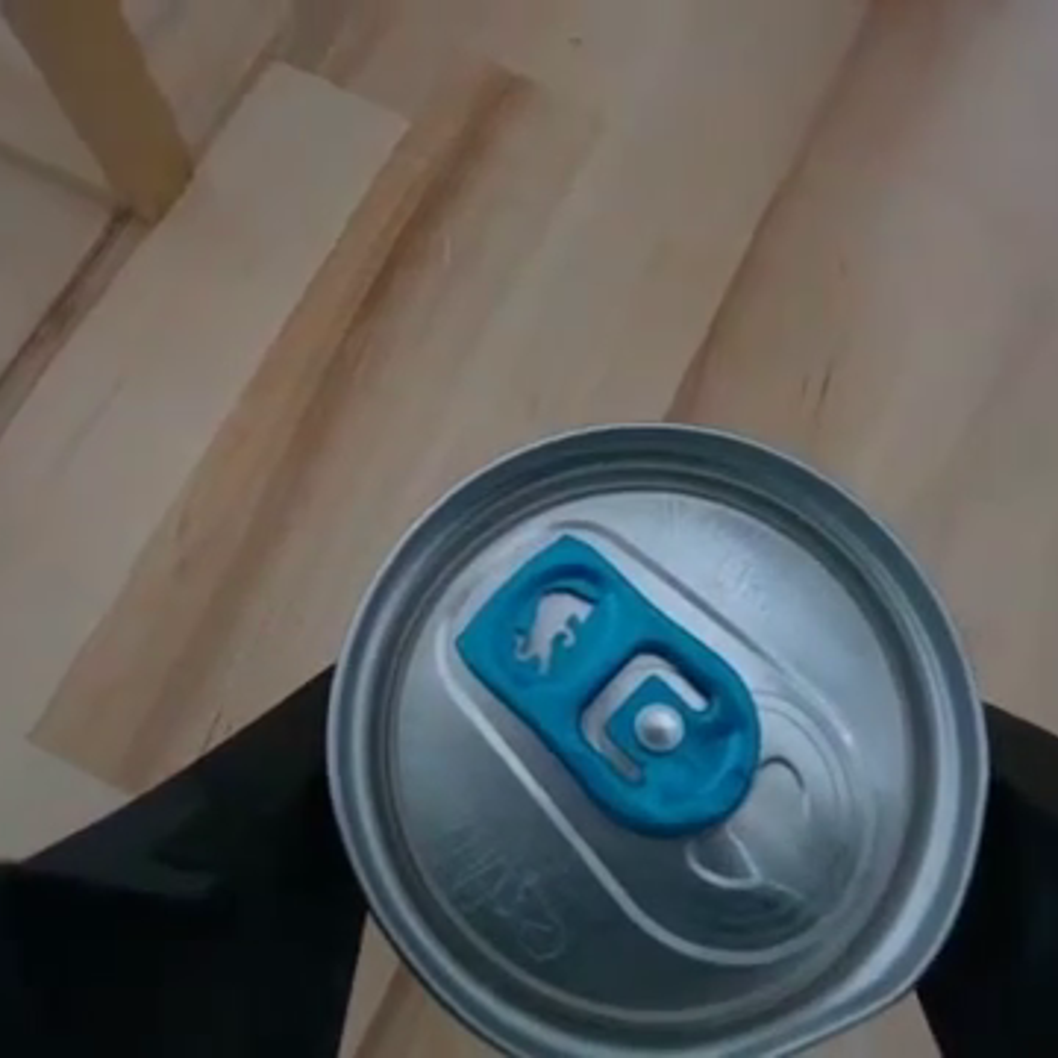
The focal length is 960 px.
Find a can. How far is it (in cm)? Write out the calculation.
Location: (653, 736)
Opposite edges: (330, 740), (983, 740)
Apparent size = 983 - 330 = 653 px
True size ≈ 5.3 cm
Depth = focal length * true size / apparent size = 960 * 5.3 / 653 = 7.8 cm
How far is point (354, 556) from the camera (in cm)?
21.5
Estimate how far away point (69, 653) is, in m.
0.21
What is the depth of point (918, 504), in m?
0.22
